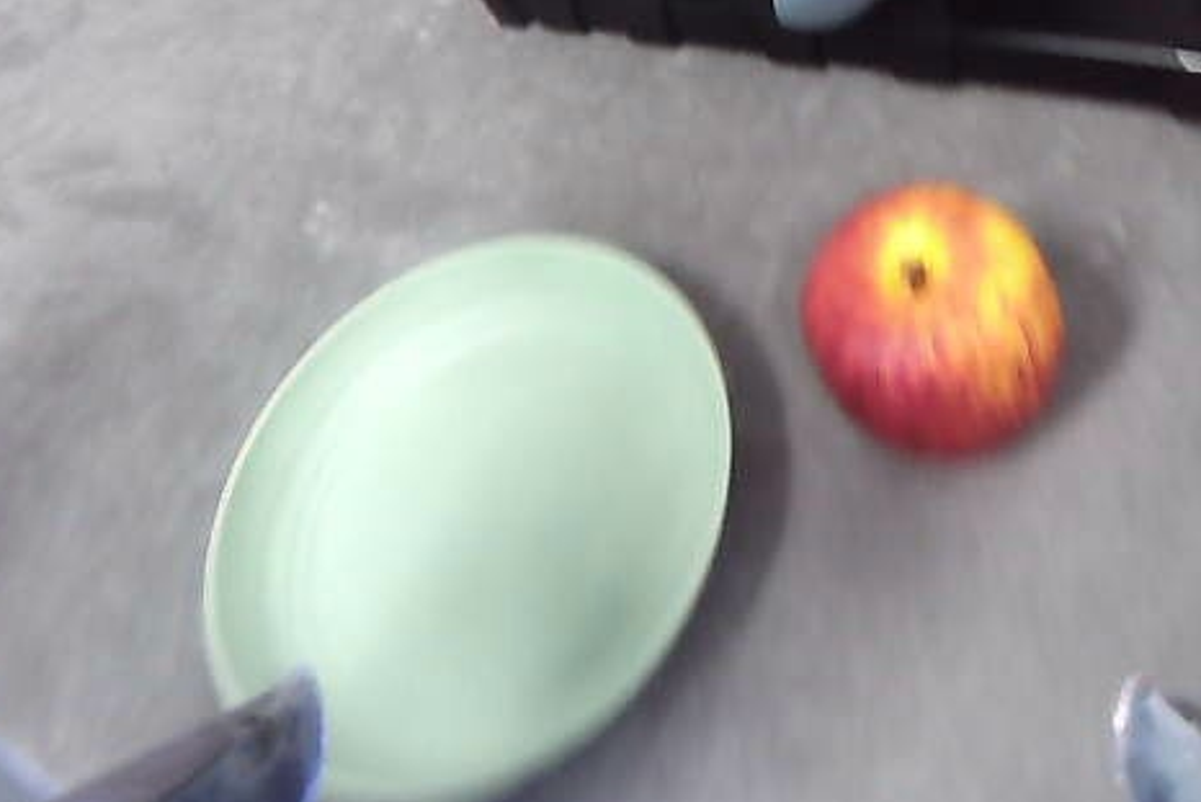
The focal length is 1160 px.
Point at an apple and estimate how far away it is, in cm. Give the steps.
Pixel: (929, 308)
Opposite edges: (874, 198), (997, 445)
Apparent size = √((997 - 874)² + (445 - 198)²) = 276 px
Actual size ≈ 7.9 cm
Depth = focal length · actual size / apparent size = 1160 · 7.9 / 276 = 33.2 cm
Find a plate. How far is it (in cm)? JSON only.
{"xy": [470, 514], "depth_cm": 41.7}
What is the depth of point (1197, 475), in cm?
33.1
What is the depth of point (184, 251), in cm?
53.3
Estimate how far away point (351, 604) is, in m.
0.417
